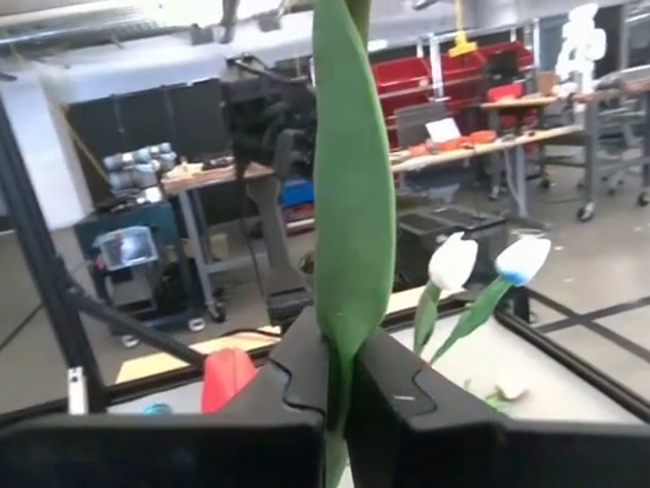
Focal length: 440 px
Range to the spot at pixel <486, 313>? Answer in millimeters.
Roughly 410 mm
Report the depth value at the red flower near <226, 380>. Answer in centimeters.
Roughly 23 cm
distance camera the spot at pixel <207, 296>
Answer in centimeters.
Roughly 294 cm
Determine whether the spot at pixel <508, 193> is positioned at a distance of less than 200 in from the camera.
Yes
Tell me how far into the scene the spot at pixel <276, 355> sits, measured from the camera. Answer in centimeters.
Roughly 8 cm
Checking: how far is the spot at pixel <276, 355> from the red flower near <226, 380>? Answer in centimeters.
Roughly 17 cm
